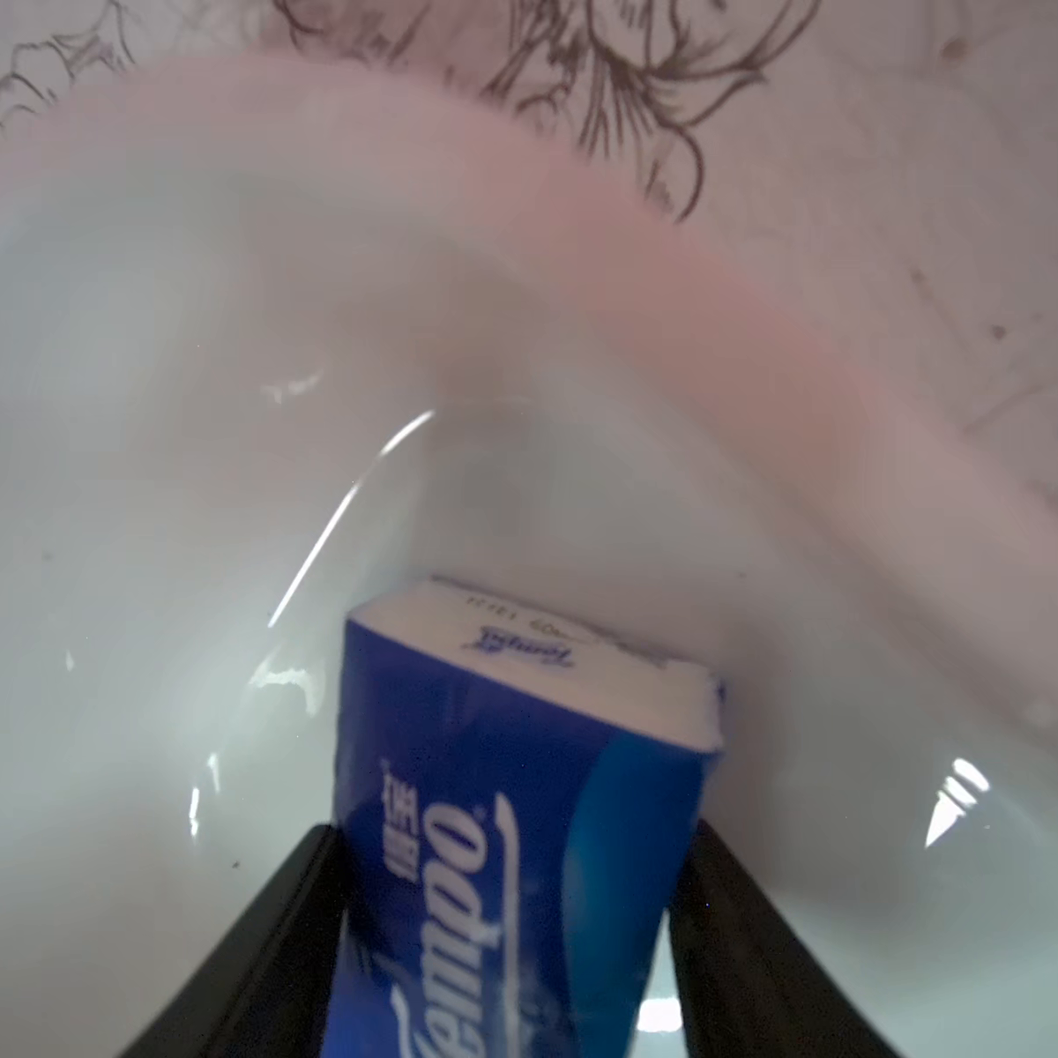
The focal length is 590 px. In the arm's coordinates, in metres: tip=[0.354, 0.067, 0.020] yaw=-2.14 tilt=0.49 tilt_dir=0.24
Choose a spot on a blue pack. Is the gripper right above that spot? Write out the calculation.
Blue pack: pixel (498, 733)
Where the gripper would land: (509, 856)
Error right in the picture ≈ 0.004 m
Error up in the picture ≈ 0.027 m
Picture right, in the arm's axes = (cos(yaw), sin(yaw)) = (cos(-2.14), sin(-2.14)) = (-0.539, -0.842)
Picture up, in the arm's axes = (-sin(yaw), cos(yaw)) = (0.842, -0.539)
Move = error right × picture right + error up × picture up = 0.004 × (-0.539, -0.842) + 0.027 × (0.842, -0.539) = (0.021, -0.018) m
Goal = tip + move = (0.354, 0.067) + (0.021, -0.018) = (0.375, 0.049) m
Distance to move = √(0.021² + (-0.018)²) = 0.028 m
Lined up (within 0.02 m)? 0.028 ≥ 0.02, so no
